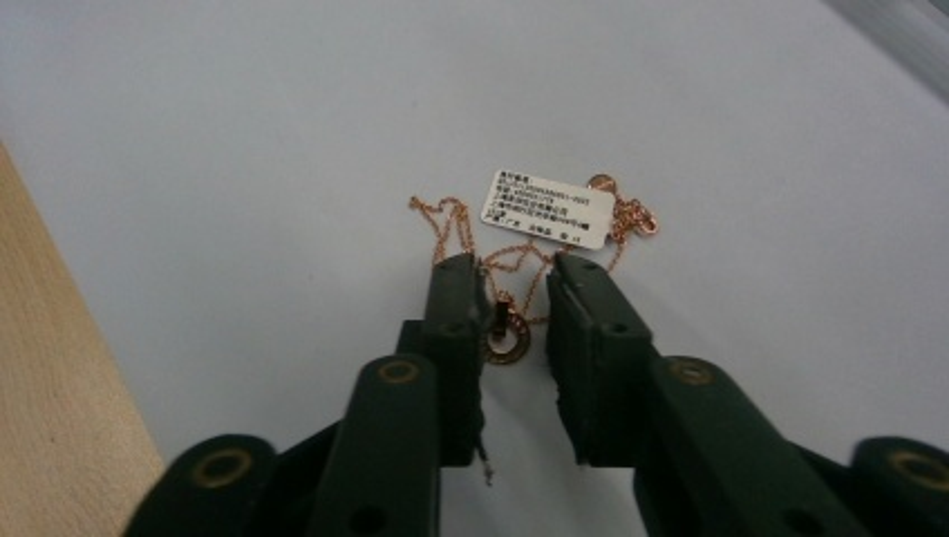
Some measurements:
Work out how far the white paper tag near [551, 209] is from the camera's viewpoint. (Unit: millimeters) Depth: 120 mm.
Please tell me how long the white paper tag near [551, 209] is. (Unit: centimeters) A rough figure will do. 3 cm or so.
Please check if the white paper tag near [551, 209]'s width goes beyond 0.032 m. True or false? false
